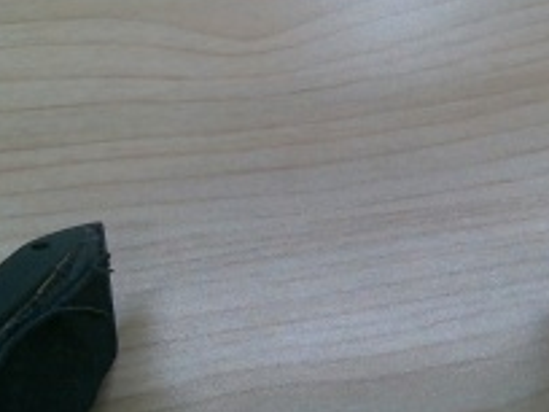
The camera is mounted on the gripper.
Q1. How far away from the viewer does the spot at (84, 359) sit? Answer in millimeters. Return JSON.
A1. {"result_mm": 80}

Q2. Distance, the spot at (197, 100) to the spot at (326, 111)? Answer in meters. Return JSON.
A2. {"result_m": 0.027}

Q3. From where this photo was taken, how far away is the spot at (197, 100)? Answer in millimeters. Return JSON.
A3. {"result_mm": 126}

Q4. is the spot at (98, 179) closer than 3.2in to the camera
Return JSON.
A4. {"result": false}

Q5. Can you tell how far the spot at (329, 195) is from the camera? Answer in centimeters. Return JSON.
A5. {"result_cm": 11.3}

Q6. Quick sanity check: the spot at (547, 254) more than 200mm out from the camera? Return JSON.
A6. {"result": false}

